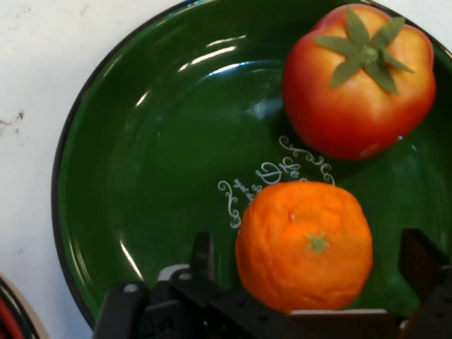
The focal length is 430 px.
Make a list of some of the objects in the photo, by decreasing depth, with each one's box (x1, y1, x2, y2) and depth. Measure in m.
green plate: [52, 0, 452, 325]; 0.245 m
red tomato: [282, 5, 436, 160]; 0.192 m

